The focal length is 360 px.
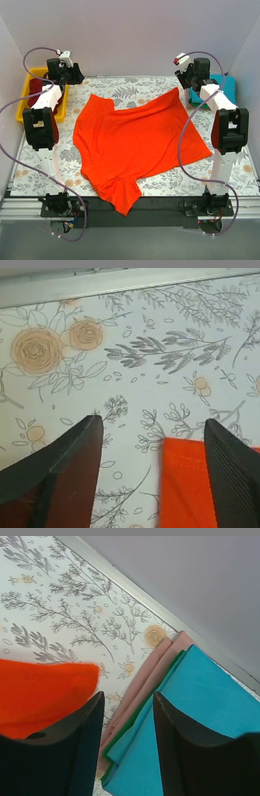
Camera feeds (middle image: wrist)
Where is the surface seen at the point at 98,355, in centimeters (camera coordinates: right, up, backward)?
(-2.6, 3.5, -30.0)

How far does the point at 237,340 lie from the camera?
322mm

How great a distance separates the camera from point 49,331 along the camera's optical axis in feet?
0.981

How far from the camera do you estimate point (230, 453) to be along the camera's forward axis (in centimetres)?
10.1

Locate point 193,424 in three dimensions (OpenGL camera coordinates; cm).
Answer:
(5.2, -2.1, -30.0)

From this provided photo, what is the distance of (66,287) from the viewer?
30.9 cm

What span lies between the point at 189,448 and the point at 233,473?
202 mm

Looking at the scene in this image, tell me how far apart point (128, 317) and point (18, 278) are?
9.7 centimetres

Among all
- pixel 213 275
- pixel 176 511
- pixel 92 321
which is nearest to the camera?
pixel 176 511

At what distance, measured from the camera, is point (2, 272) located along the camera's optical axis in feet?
0.958

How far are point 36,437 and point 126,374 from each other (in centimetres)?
8.6

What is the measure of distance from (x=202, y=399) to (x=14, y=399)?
0.151 metres

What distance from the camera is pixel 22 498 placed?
0.230 feet

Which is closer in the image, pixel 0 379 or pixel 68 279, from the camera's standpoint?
pixel 0 379

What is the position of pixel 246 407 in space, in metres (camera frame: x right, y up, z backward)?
(0.101, -0.008, -0.310)

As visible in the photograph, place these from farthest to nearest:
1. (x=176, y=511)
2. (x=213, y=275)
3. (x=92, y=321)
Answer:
1. (x=213, y=275)
2. (x=92, y=321)
3. (x=176, y=511)

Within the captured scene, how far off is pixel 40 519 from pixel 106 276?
27.5 centimetres

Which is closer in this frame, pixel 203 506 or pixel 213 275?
pixel 203 506

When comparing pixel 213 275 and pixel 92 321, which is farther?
pixel 213 275

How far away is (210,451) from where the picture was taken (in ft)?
0.419

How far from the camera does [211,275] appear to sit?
0.332 meters

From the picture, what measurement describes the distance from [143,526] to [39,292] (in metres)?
0.206

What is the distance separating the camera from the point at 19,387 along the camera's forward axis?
0.940 ft
